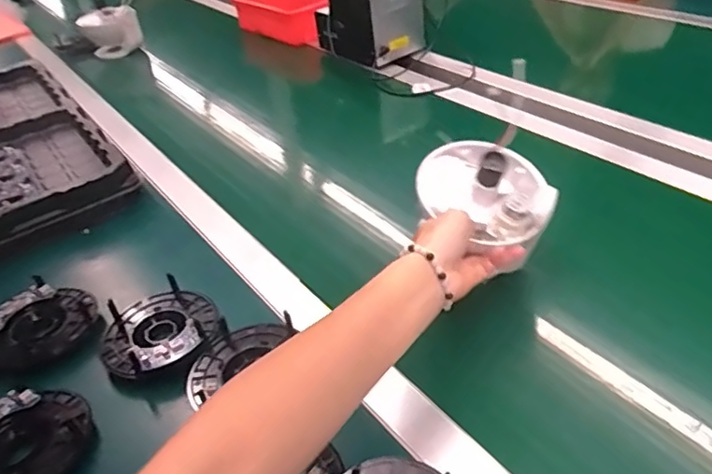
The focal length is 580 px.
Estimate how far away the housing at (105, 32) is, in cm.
118.5
